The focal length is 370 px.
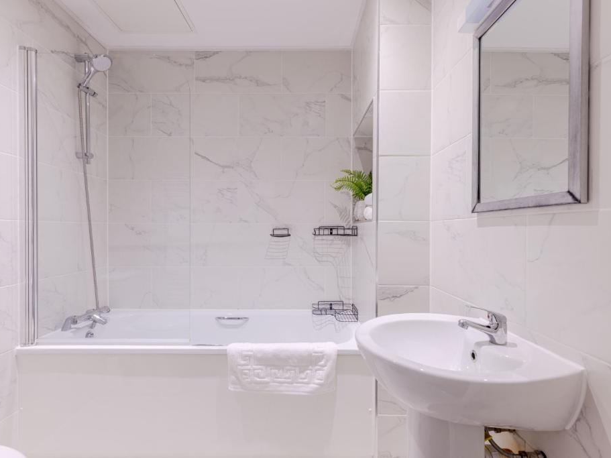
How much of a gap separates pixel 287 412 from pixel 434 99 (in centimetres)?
170

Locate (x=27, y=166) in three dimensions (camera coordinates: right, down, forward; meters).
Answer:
(-1.41, -0.32, 1.88)

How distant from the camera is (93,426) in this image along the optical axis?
183cm

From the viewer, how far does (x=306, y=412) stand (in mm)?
1834

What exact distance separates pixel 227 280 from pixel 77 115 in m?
1.42

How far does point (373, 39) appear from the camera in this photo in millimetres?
1955

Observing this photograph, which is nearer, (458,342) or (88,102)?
(458,342)

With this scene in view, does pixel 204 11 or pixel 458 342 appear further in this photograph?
pixel 204 11

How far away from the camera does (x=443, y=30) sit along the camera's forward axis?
1702 mm

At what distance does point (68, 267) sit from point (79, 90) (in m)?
1.03

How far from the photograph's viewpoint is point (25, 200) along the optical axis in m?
1.87

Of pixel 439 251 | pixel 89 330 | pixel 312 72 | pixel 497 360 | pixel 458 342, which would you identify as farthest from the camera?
pixel 312 72

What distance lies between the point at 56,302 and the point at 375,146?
1913 millimetres

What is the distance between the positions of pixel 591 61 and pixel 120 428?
2303mm

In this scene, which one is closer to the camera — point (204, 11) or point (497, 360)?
point (497, 360)

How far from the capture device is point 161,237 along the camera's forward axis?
7.92 feet

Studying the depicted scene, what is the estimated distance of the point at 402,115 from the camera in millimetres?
1848

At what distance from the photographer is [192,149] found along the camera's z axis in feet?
8.92

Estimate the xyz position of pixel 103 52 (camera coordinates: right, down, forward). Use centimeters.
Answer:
(-144, -126, 264)

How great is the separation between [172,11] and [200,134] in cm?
79

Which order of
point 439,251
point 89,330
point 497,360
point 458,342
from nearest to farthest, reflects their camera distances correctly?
point 497,360 < point 458,342 < point 439,251 < point 89,330

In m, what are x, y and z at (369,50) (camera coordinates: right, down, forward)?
(0.36, -1.00, 2.10)

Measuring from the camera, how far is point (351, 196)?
2738 millimetres
